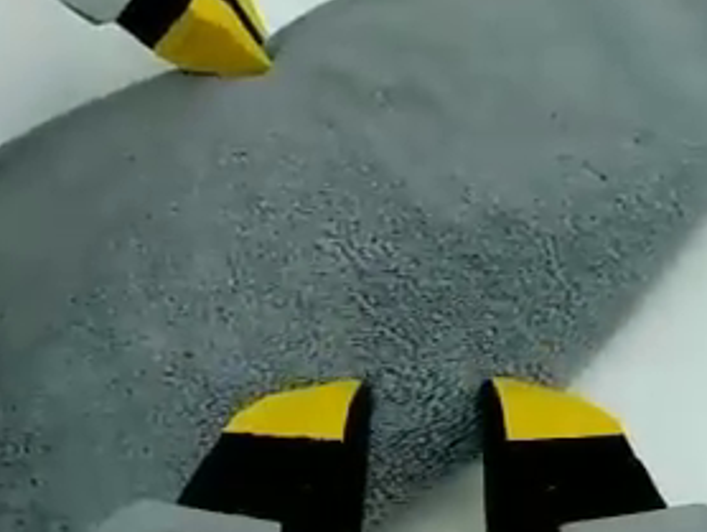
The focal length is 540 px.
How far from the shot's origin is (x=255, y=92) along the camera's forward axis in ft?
0.648

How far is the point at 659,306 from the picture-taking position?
146 mm

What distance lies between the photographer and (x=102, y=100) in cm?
20.9

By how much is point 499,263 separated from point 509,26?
0.118 m

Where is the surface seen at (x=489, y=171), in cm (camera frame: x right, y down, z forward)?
(4.3, -2.9, 16.4)

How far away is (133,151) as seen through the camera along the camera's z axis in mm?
187

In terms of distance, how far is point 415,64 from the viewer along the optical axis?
0.196m

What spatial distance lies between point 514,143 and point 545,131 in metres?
0.013

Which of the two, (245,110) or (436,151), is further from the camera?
(245,110)

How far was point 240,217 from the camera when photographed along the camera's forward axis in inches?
6.54

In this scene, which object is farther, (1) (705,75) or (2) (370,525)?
(1) (705,75)

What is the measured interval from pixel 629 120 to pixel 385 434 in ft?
0.444

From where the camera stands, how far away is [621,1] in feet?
0.690

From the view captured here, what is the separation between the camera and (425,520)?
0.406 feet

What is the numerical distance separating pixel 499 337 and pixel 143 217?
11.6 centimetres

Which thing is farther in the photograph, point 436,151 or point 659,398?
point 436,151

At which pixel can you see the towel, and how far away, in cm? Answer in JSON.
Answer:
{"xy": [382, 138], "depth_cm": 17.6}

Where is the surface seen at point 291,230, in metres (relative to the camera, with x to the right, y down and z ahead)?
(-0.019, -0.010, 0.162)
